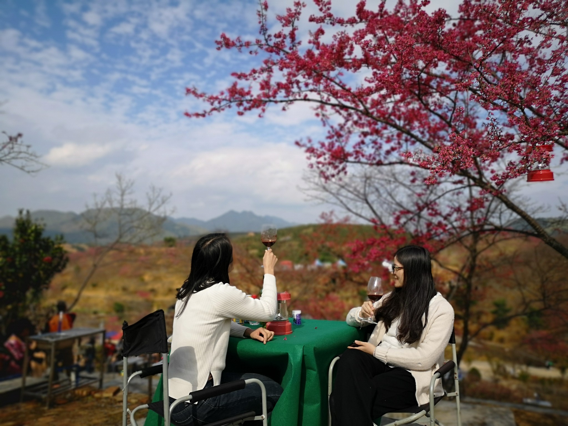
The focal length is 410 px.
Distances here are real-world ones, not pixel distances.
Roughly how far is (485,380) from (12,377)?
9.70 m

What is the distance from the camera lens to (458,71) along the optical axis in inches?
154

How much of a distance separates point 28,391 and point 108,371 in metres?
2.34

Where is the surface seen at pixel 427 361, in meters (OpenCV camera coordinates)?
(0.84, 0.87, 2.38)

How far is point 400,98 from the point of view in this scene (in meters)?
4.38

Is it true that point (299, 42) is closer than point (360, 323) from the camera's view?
No

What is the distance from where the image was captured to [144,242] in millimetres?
9992

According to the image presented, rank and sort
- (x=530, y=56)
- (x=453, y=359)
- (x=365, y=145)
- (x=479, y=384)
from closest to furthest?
(x=453, y=359) → (x=530, y=56) → (x=365, y=145) → (x=479, y=384)

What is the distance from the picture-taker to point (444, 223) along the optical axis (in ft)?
18.2

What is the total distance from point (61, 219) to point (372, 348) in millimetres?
17098

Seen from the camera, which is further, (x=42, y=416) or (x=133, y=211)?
(x=133, y=211)

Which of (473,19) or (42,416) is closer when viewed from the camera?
(473,19)

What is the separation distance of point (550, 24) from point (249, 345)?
3.10 metres

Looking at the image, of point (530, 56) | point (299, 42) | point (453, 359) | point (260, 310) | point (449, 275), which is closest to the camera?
point (260, 310)

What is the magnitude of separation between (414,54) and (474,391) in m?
7.88

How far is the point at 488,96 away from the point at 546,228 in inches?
97.4

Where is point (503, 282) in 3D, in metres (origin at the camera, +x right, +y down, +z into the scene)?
(4.75, 1.50, 8.82)

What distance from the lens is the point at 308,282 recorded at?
7746 mm

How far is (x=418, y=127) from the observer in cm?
490

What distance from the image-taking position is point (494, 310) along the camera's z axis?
12367 millimetres

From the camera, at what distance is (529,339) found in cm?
1035

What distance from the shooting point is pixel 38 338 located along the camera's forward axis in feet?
17.2

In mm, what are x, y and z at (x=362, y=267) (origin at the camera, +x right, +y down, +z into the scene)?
(1248, 861, 6477)
